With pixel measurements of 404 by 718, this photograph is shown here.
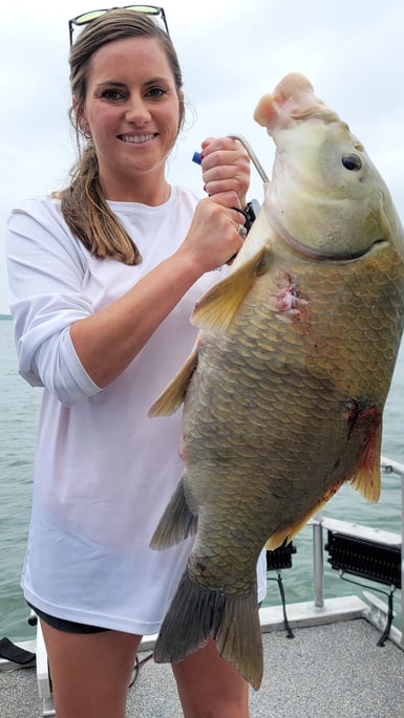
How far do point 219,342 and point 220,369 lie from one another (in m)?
0.05

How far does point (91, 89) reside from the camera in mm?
1652

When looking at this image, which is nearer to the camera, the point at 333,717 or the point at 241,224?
the point at 241,224

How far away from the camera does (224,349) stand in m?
1.34

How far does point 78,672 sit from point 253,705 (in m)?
2.00

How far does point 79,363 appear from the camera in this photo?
1.39m

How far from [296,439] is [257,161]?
59 cm

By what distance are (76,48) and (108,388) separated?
31.2 inches

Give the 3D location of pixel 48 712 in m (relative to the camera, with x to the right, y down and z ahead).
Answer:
(-0.58, 1.35, 2.63)

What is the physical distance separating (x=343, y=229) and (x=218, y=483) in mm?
553

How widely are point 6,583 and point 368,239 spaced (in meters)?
8.19

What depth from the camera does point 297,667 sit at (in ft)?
11.7

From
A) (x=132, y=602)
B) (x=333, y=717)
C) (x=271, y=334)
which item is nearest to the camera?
(x=271, y=334)

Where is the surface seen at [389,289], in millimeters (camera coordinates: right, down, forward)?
(354, -130, 1330)

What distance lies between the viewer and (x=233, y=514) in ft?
4.67

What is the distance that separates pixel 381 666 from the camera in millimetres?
3561

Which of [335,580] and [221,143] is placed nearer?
[221,143]

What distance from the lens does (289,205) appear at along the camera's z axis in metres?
1.35

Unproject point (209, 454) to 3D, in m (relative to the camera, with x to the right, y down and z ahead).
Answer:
(0.01, 0.19, 1.40)

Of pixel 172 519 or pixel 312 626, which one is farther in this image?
pixel 312 626

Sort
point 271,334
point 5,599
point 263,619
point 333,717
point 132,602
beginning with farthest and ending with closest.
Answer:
point 5,599 > point 263,619 > point 333,717 > point 132,602 > point 271,334

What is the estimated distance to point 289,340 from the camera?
1.31 meters

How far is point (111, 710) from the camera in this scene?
1637 mm
